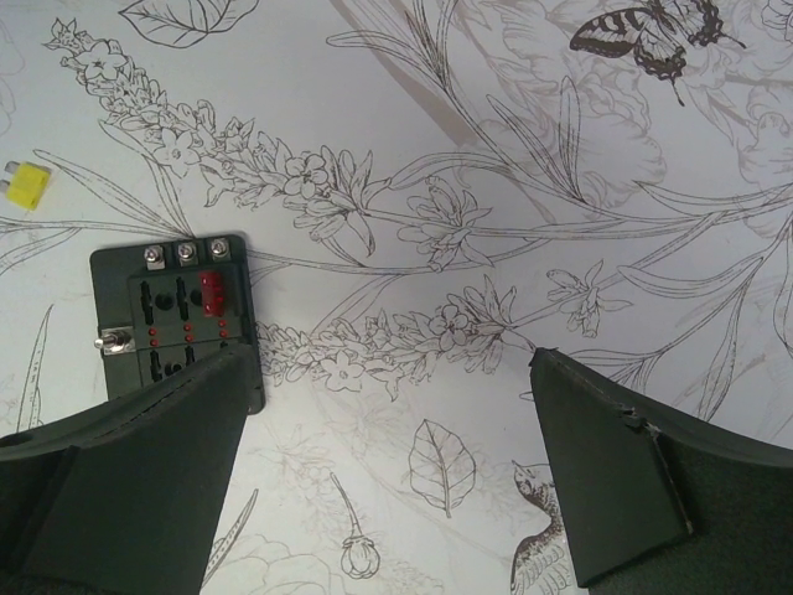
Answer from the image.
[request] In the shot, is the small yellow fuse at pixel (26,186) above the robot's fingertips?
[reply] Yes
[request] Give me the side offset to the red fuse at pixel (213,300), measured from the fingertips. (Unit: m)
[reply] Left by 0.073 metres
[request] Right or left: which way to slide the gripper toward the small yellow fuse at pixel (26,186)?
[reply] Left
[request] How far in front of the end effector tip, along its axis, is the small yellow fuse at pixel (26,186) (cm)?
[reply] Roughly 10.1 centimetres
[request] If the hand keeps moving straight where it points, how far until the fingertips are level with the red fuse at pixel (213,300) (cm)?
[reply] Roughly 4.9 centimetres
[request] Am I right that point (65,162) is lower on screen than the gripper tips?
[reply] No
